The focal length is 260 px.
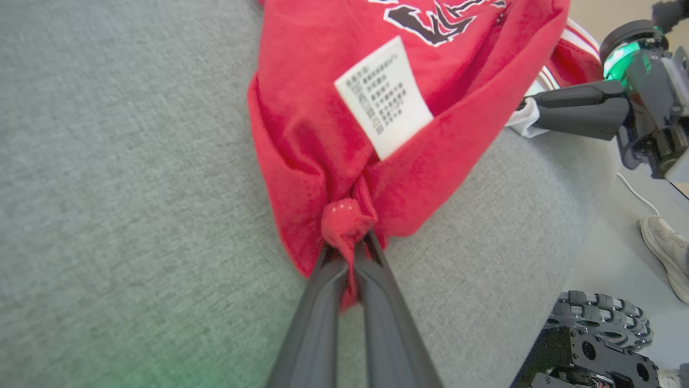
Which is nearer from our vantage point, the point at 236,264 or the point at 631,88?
the point at 236,264

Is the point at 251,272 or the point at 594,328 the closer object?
the point at 251,272

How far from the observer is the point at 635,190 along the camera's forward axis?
0.923 m

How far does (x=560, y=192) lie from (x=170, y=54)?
236mm

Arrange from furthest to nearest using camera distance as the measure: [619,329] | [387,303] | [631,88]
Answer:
[619,329], [631,88], [387,303]

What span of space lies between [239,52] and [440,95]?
4.01 inches

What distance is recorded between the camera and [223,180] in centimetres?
9.2

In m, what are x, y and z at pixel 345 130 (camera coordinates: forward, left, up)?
(0.090, 0.000, 0.026)

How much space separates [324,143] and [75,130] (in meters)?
0.083

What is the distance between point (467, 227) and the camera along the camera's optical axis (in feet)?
0.422

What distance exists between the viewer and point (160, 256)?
77mm

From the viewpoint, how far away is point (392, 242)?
110mm

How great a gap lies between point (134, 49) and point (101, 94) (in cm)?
2.7

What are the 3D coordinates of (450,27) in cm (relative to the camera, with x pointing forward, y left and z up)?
(16.9, -6.9, 11.7)

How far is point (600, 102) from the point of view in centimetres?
16.7

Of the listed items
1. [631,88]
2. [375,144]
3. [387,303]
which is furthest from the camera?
[631,88]

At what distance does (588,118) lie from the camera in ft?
0.538

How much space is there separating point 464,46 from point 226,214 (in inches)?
6.42

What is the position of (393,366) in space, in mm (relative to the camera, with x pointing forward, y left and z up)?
(55, -10, -34)

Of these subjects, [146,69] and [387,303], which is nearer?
[387,303]

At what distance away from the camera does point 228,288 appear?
0.080 m

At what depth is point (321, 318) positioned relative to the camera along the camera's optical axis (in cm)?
6.4

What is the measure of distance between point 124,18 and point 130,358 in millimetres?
138
